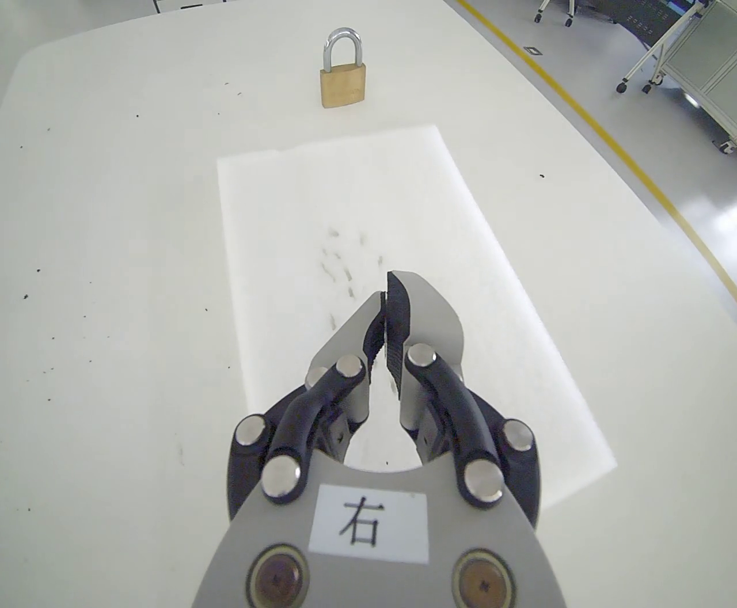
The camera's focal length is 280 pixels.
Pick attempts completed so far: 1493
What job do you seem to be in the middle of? I seem to be reaching over the table, perhaps to pick something up, but the exact task isn't clear.
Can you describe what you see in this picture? My gripper is open just a little above a white table with a bright white sheet on it, a padlock stands beyond the sheet, and a floor with a yellow line is visible to the right.
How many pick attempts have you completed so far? 1493 pick attempts.
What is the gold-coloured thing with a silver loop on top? It's a padlock.
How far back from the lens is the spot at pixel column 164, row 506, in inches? 5.1
